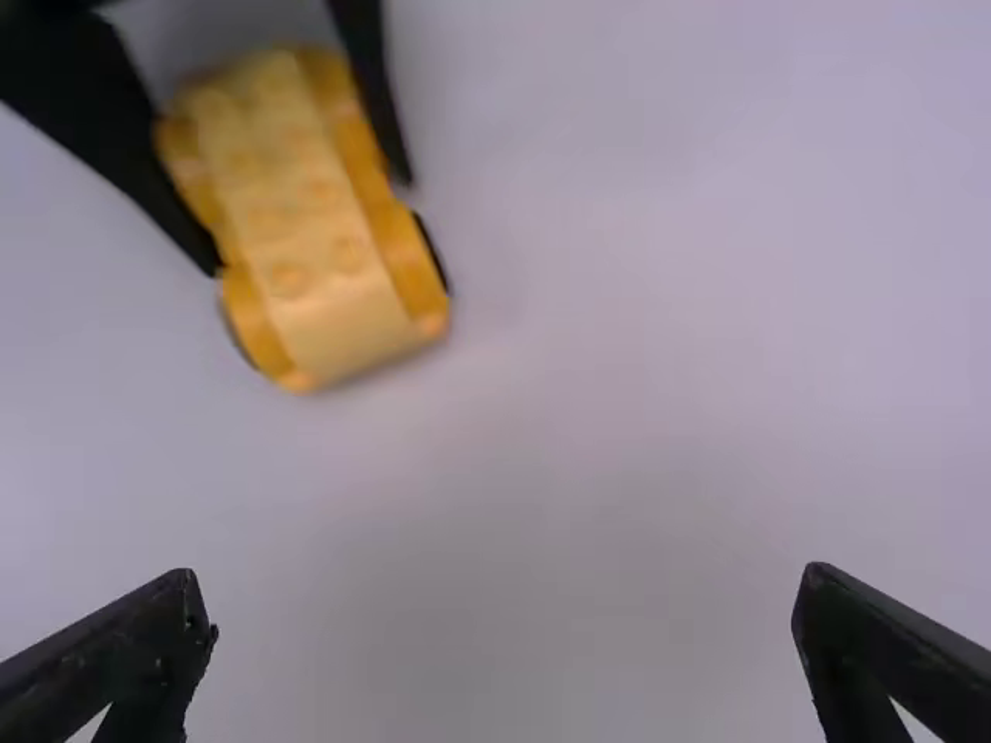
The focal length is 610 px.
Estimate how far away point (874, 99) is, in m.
0.20
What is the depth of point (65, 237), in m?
0.19
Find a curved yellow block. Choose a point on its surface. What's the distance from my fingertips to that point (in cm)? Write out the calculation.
Where the fingertips would meet: pixel (501, 601), depth ~ 9.5 cm
Curved yellow block: pixel (332, 287), depth ~ 15.2 cm
Forward = object depth - fingertip depth = 15.2 - 9.5 = 5.7 cm
Right of the fingertips ~ -4.2 cm
Down from the fingertips ~ -5.8 cm
Straight-line distance = sqrt(forward**2 + right**2 + down**2) = sqrt(5.7**2 + (-4.2)**2 + (-5.8)**2) = 9.2 cm
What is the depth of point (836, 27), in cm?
20.5
